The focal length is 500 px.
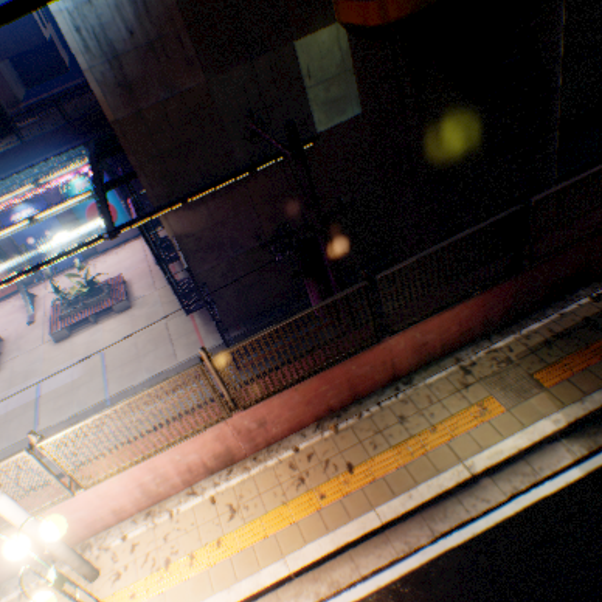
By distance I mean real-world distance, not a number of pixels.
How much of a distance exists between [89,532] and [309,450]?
3664mm

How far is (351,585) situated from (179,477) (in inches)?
117

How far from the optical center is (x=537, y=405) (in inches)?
290

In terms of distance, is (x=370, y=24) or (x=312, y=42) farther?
(x=312, y=42)

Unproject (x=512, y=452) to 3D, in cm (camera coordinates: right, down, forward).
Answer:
(287, 208, 692)

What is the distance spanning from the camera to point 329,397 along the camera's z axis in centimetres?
793

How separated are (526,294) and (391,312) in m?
2.59

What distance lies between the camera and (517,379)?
7.79 m

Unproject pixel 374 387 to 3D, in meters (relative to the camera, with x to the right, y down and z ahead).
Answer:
(1.19, 1.43, 8.21)

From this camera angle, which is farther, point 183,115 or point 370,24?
point 183,115

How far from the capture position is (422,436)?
7450 millimetres

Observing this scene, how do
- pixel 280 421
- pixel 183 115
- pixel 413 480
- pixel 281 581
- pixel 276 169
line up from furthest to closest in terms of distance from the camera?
1. pixel 276 169
2. pixel 183 115
3. pixel 280 421
4. pixel 413 480
5. pixel 281 581

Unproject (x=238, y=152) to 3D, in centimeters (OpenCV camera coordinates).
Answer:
(-216, -498, 1680)

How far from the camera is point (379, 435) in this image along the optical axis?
7662 mm

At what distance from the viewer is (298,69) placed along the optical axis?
1619cm

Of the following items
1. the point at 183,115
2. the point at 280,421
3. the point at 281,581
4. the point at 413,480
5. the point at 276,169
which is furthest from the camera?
the point at 276,169

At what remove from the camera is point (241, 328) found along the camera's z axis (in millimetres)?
20223

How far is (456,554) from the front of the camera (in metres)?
6.30

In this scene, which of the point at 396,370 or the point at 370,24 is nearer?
the point at 370,24

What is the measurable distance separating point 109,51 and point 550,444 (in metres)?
14.4

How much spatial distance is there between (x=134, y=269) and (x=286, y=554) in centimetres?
2241

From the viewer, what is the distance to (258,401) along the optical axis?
7.33 meters

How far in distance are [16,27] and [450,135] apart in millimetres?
43320
